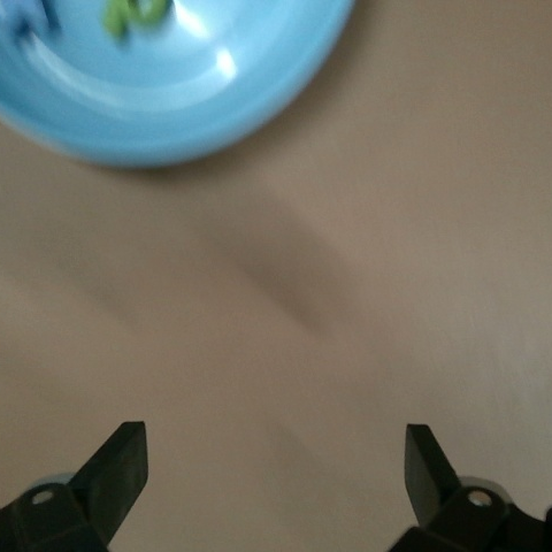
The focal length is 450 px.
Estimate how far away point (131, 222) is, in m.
0.22
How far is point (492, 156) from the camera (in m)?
0.21
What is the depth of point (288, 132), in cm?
20.9
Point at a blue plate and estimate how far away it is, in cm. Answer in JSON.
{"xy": [163, 94], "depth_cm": 20.2}
